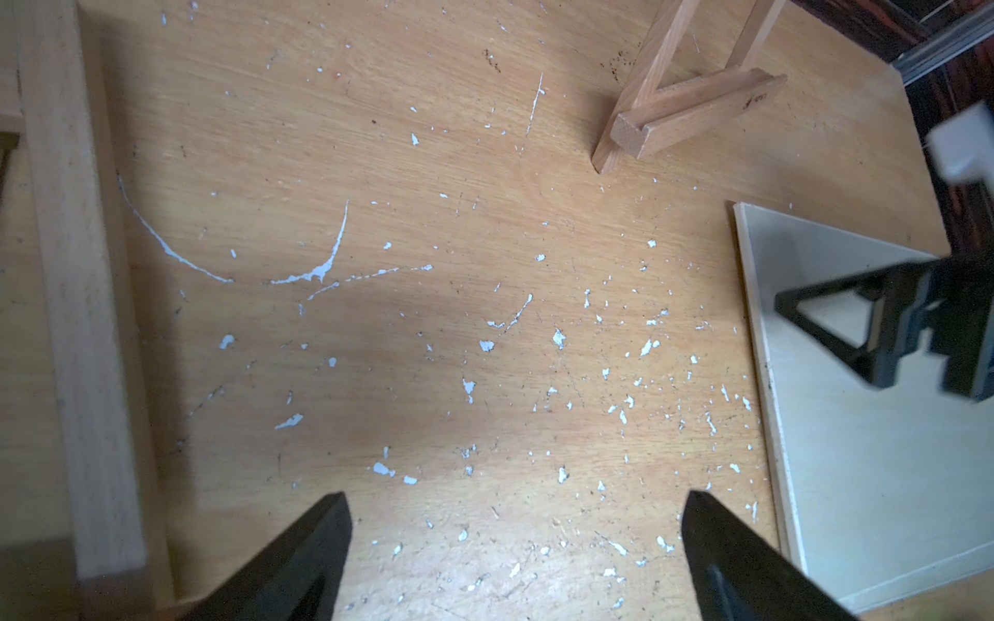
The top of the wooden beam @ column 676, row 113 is six centimetres above the table.
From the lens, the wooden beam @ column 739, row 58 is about twenty-nine centimetres away.
